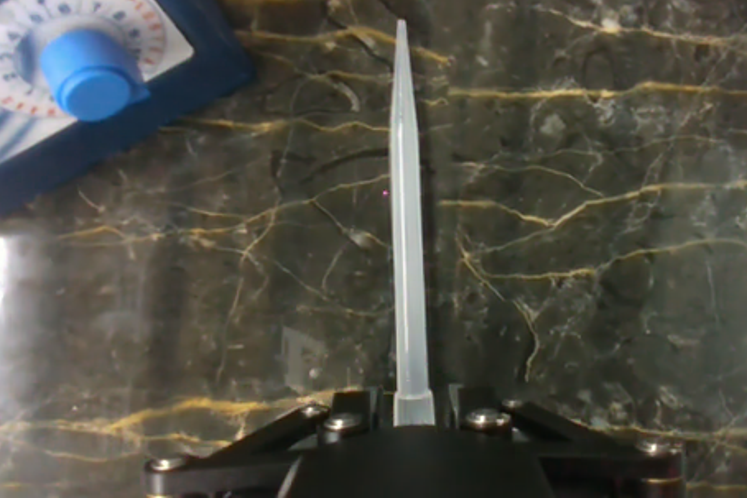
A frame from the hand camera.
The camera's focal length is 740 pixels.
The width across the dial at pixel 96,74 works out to 0.9in.
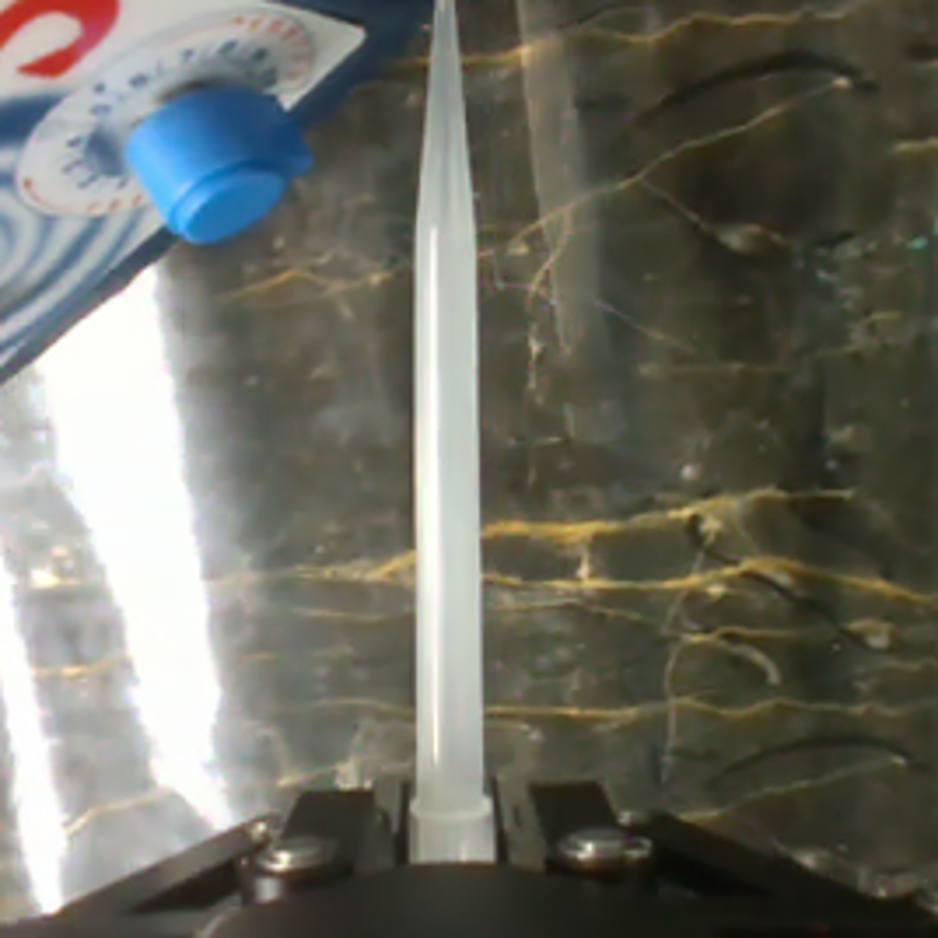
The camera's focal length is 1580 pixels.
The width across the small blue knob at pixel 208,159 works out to 1.0in.
